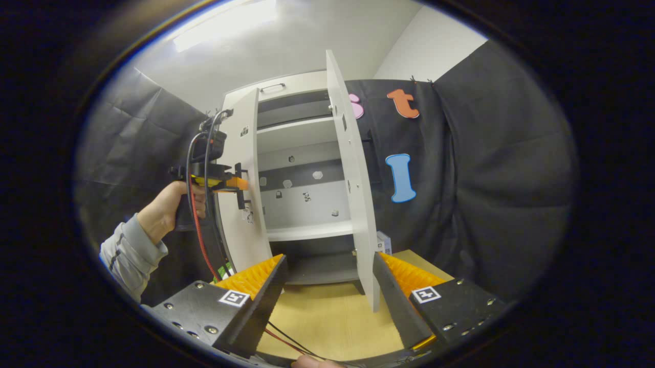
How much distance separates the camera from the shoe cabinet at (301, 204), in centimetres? Approx. 83.0 centimetres
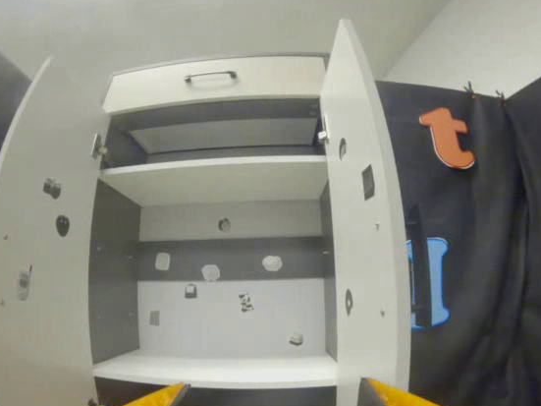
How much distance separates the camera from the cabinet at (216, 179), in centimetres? Approx. 67.9 centimetres
